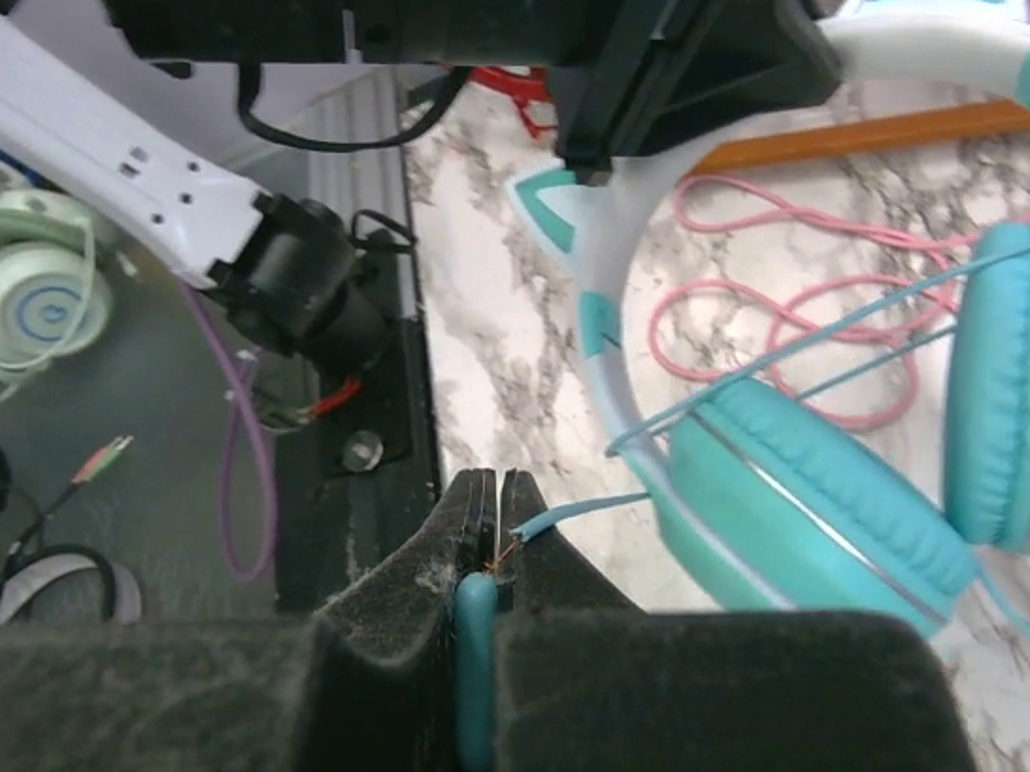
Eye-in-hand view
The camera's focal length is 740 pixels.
[request] Looking at the ear cup at (829, 486), how wide is it, in centimeters?
[reply] 4.2cm
[request] Roughly how long would you say the ear cup at (829, 486) is, in centimeters?
[reply] 8.1cm
